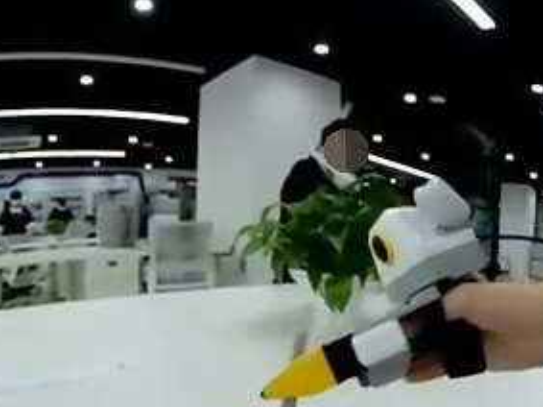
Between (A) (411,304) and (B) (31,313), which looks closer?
(A) (411,304)

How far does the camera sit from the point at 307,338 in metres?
0.769

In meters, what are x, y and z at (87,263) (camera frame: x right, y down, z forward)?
(-1.276, 0.369, 2.598)

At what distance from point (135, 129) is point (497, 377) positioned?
5251mm

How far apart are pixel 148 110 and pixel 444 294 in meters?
5.195

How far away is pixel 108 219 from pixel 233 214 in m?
1.095

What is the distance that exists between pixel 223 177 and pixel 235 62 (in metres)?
1.164

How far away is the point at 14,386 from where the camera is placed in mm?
437

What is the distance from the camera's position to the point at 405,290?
27.9 centimetres

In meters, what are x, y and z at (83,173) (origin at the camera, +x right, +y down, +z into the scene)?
(-2.398, -0.514, 4.928)

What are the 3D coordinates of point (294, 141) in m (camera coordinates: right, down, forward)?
(0.205, -0.556, 3.545)

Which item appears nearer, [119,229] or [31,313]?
[31,313]

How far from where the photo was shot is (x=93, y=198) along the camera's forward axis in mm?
4916

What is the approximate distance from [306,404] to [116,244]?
316.7 centimetres

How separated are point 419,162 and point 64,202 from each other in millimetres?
4543

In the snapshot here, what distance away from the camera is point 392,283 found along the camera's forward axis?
296 millimetres

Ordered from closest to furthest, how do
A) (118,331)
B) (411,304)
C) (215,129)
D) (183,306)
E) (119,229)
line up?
1. (411,304)
2. (118,331)
3. (183,306)
4. (119,229)
5. (215,129)

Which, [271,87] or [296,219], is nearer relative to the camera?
[296,219]

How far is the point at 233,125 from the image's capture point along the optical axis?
11.870ft

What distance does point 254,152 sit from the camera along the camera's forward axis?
3.339 meters

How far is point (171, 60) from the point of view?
380.3cm

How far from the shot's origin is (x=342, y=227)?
754 mm

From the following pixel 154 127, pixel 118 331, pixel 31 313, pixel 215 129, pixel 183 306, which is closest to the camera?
pixel 118 331
